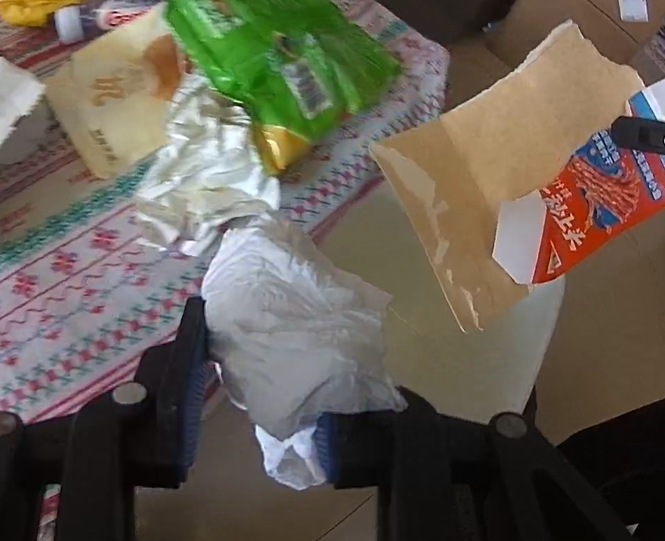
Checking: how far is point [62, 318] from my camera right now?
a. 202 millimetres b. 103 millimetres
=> a.
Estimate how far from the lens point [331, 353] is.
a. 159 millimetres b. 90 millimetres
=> b.
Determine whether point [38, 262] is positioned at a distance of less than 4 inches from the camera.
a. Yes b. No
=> b.
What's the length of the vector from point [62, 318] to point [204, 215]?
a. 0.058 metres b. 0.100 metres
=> b.
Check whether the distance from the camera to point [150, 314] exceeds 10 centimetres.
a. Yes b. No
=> a.
